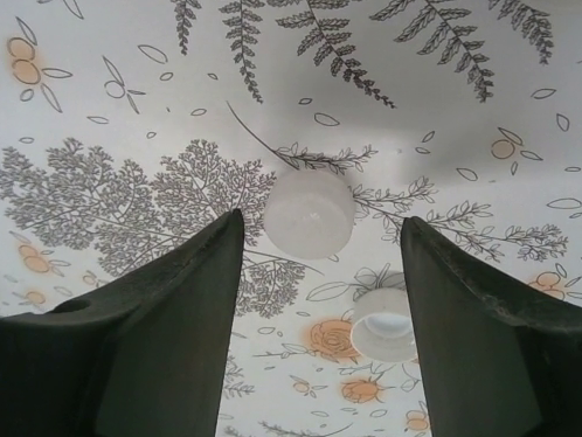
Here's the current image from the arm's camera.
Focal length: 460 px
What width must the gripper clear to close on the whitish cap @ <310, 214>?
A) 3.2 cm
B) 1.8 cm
A) 3.2 cm
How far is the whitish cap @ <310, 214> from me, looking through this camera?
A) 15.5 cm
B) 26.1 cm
A) 15.5 cm
